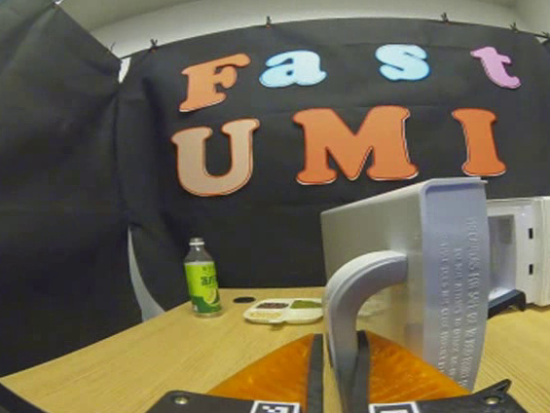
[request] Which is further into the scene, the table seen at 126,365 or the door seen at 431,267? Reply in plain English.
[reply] That would be the table.
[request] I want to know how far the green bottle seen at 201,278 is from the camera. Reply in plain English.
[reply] Somewhere near 63.1 centimetres.
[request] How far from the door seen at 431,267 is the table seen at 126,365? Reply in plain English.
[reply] approx 46.8 centimetres
